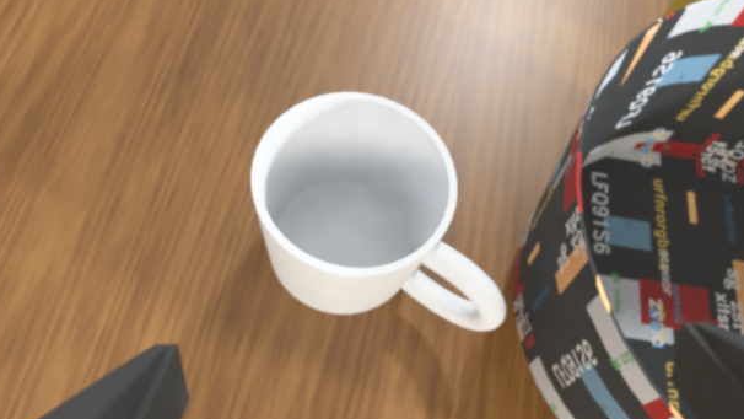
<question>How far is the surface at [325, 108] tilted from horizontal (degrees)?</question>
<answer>87</answer>
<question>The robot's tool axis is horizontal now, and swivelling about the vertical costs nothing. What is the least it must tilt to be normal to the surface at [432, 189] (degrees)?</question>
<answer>4</answer>
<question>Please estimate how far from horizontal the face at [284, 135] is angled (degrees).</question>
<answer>87</answer>
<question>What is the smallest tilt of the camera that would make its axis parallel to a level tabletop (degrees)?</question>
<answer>63</answer>
